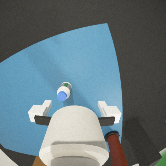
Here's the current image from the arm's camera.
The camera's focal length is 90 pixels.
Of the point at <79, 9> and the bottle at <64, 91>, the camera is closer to the bottle at <64, 91>.
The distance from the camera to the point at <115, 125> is 43.3 cm.
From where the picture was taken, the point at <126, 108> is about 147.3 cm away.
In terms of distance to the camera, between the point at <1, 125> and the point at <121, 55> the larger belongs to the point at <121, 55>.
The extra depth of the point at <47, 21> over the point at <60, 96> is 77.8 cm.
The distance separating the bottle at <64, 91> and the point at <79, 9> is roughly 132.1 cm.
